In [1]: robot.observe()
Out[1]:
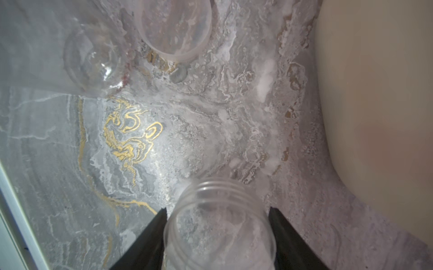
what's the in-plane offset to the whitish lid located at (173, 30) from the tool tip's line left by 0.04 m; up by 0.10 m
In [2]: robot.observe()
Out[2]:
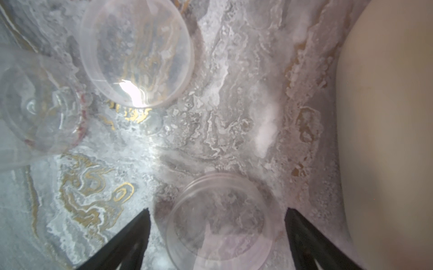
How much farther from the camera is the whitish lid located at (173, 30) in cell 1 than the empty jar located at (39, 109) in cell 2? 0.03 m
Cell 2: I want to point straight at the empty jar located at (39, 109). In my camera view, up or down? up
